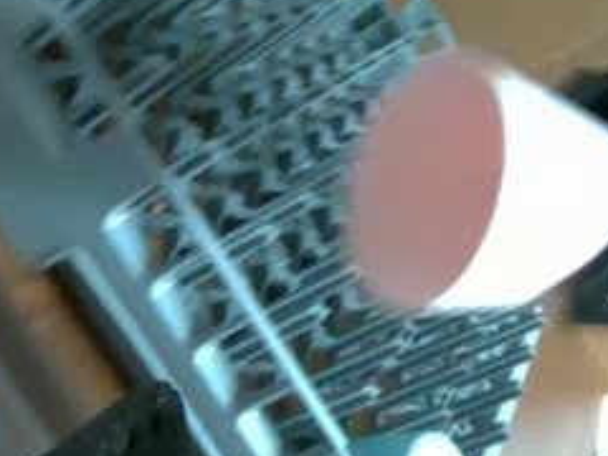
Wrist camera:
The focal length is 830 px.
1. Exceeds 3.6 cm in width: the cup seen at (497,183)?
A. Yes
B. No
A
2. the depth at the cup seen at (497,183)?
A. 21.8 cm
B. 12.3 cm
A
